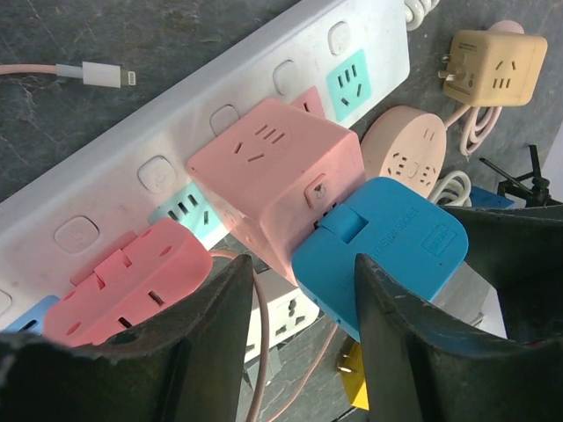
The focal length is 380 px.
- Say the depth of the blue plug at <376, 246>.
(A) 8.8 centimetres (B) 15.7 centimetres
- (B) 15.7 centimetres
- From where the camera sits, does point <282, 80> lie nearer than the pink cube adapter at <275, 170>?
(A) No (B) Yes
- (A) No
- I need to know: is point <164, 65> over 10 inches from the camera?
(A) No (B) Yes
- (A) No
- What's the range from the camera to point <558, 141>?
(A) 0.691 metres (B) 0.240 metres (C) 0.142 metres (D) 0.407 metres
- (A) 0.691 metres
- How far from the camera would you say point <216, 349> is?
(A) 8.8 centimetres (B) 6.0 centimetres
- (A) 8.8 centimetres
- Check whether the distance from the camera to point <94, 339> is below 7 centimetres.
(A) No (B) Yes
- (A) No
